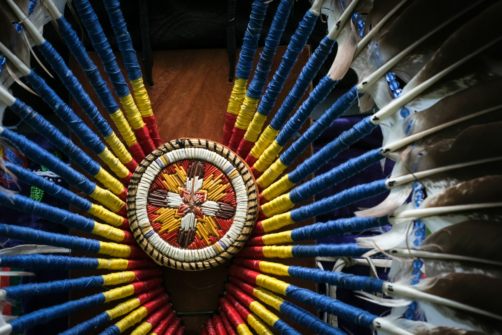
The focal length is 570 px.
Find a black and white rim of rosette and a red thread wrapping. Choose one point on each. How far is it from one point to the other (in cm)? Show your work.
Black and white rim of rosette: at (201, 155), depth ≈ 43.1 cm
Red thread wrapping: at (228, 127), depth ≈ 45.1 cm
Offset across the image ≈ 3.0 cm
Depth offset = 45.1 − 43.1 = 2.0 cm
Straight-line distance = √(offset across the image² + depth offset²) = √(3.0² + 2.0²) = 3.6 cm
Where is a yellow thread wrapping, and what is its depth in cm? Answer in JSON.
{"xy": [141, 98], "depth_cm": 43.6}
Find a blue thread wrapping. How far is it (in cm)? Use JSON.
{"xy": [287, 63], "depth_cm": 41.0}
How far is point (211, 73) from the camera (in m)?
0.473
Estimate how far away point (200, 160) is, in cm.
43.3
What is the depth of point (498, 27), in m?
0.335
